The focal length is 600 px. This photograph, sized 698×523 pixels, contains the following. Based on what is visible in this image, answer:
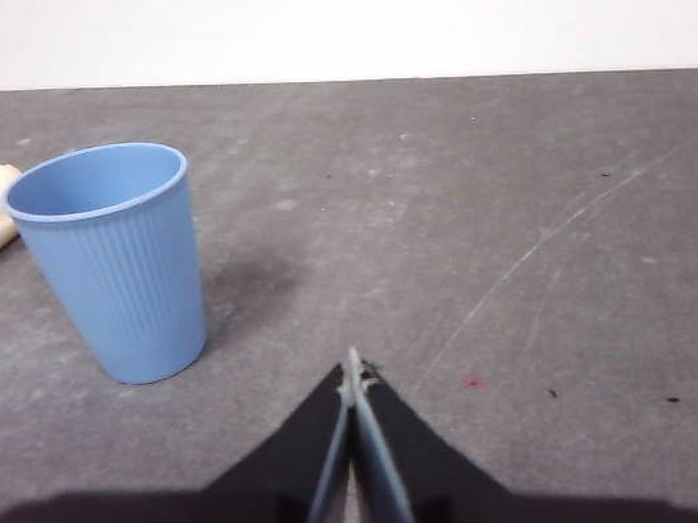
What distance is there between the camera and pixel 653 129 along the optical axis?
0.52 m

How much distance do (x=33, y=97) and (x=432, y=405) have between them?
74.7 cm

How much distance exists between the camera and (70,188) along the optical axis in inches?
12.50

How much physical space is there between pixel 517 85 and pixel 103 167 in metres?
0.48

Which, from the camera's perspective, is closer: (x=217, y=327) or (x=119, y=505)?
(x=119, y=505)

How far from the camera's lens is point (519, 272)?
0.36m

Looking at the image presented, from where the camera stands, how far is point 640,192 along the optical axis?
43.0 cm

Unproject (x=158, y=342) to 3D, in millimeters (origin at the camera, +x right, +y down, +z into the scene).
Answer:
(-97, 41, 304)

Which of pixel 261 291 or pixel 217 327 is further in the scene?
pixel 261 291

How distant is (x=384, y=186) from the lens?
485 millimetres

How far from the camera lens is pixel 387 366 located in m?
0.31

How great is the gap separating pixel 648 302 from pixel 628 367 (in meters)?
0.06

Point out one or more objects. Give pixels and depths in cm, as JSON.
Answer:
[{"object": "blue ribbed plastic cup", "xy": [111, 258], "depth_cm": 27.0}]

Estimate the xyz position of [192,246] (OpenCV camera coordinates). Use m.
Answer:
(-0.080, -0.007, 0.306)

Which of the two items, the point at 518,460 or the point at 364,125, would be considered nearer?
the point at 518,460

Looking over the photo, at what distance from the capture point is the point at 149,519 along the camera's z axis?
0.05 metres

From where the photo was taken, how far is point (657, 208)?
410 mm

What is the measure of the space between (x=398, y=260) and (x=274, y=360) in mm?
113
